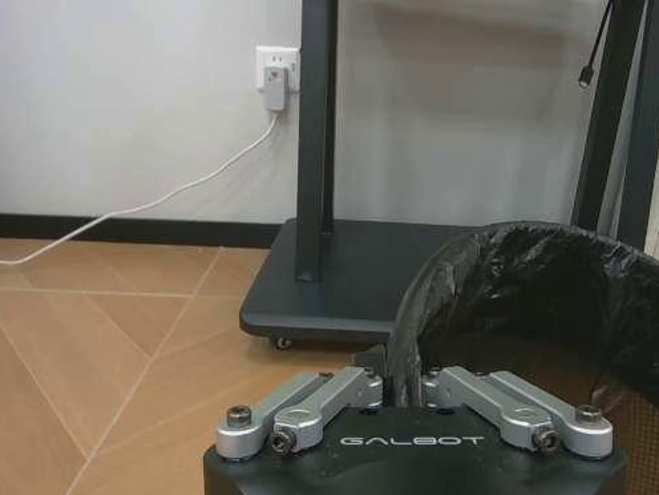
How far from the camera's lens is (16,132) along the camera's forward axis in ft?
3.76

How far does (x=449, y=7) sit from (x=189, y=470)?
90.1cm

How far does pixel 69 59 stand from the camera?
3.536ft

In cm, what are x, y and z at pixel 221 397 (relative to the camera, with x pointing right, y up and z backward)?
(-14.8, -20.7, -73.7)

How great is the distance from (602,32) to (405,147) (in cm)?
42.3

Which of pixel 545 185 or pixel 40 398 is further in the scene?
pixel 545 185

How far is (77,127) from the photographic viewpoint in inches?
44.59

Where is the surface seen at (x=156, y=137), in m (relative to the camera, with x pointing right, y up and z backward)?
(-0.364, 0.231, -1.130)

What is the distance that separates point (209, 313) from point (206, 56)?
51.0 centimetres

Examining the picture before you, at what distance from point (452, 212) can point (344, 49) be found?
0.41 meters

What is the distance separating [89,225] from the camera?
111.5cm

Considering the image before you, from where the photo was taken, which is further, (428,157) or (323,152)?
(428,157)

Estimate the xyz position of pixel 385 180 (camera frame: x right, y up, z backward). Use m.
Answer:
(0.124, 0.145, -1.136)

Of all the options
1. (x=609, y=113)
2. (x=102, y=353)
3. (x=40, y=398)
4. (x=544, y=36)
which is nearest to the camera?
(x=40, y=398)

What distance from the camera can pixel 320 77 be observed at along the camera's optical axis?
0.80m

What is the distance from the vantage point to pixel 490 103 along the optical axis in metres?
1.05

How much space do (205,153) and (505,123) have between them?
638mm

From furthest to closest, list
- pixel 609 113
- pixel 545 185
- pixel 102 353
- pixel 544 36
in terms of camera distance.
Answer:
pixel 545 185
pixel 544 36
pixel 609 113
pixel 102 353

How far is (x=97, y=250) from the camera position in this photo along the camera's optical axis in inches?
46.35

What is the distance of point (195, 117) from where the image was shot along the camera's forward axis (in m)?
1.11

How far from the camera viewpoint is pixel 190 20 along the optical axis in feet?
3.38

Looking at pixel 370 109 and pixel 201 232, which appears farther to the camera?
pixel 201 232

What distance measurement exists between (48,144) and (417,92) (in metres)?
0.79
